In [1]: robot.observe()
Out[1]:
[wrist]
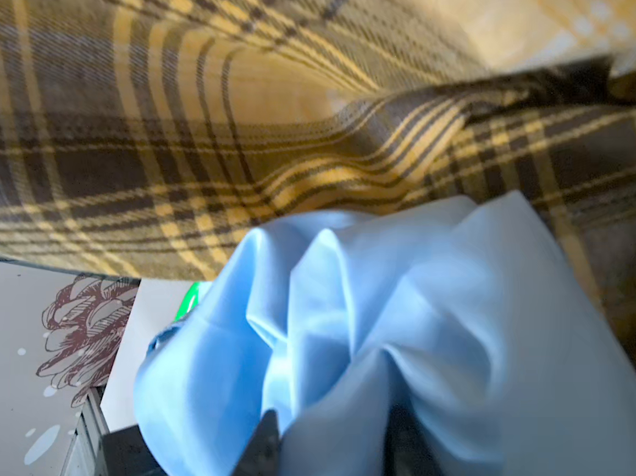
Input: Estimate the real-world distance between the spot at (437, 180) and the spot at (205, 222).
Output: About 8.9 cm apart.
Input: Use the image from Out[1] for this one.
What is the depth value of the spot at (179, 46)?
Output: 12.5 cm from the camera.
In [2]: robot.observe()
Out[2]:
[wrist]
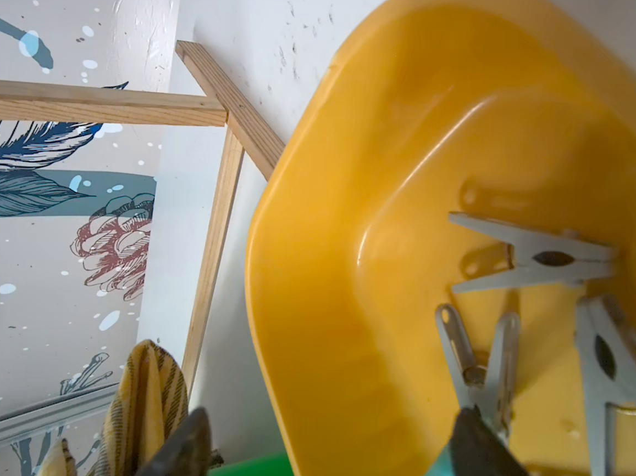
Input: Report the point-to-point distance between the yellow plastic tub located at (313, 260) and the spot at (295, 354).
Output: About 4.3 cm, straight-line.
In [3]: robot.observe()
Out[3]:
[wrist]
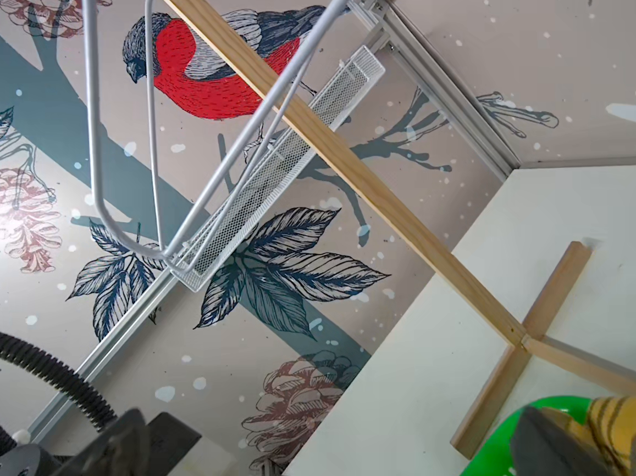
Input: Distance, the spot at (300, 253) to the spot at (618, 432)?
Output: ~53.9 cm
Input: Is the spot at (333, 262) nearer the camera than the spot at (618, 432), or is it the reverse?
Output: The spot at (618, 432) is closest.
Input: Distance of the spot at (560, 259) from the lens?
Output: Estimated at 48.2 cm.
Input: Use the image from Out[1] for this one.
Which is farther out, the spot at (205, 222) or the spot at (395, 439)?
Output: That's the spot at (205, 222).
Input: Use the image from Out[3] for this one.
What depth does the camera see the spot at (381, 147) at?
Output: 71.3 cm from the camera.
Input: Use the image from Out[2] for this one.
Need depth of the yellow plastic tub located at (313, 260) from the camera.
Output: Around 19.0 cm.
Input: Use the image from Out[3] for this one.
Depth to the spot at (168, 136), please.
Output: That's 64.2 cm.
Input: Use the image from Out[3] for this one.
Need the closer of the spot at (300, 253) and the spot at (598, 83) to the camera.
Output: It looks like the spot at (598, 83) is nearer.
